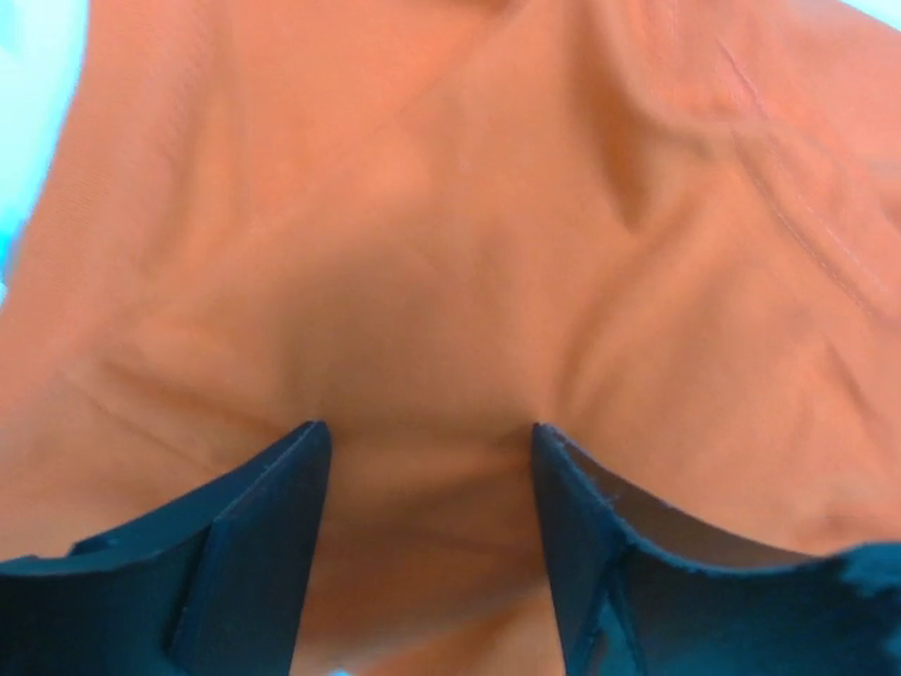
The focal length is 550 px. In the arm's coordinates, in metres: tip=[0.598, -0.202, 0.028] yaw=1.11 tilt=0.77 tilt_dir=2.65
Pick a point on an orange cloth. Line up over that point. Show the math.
Orange cloth: at (432, 226)
Spot straight below the gripper: (429, 428)
Offset right in the picture: about 0.001 m
Offset up in the picture: about 0.056 m
Picture right, in the arm's axes = (cos(yaw), sin(yaw)) = (cos(1.11), sin(1.11)) = (0.445, 0.896)
Picture up, in the arm's axes = (-sin(yaw), cos(yaw)) = (-0.896, 0.445)
Move = offset right * picture right + offset up * picture up = 0.001 * (0.445, 0.896) + 0.056 * (-0.896, 0.445) = (-0.050, 0.026) m
Target = tip + move = (0.598, -0.202) + (-0.050, 0.026) = (0.548, -0.176) m
Length of the move = sqrt((-0.050)^2 + 0.026^2) = 0.056 m
Lined up before moving (within 0.02 m)? 0.056 >= 0.02, so no
